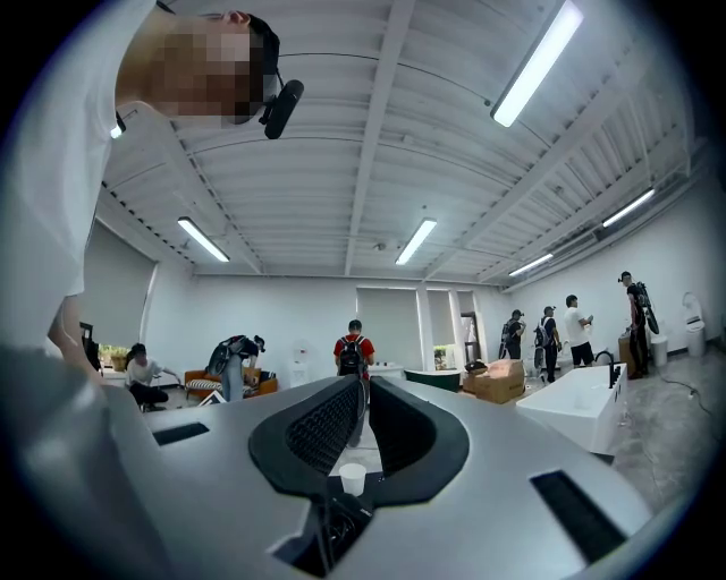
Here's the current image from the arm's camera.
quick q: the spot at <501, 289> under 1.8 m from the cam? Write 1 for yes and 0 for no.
0
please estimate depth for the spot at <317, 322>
3.32 m
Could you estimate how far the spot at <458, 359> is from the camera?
3.77 m
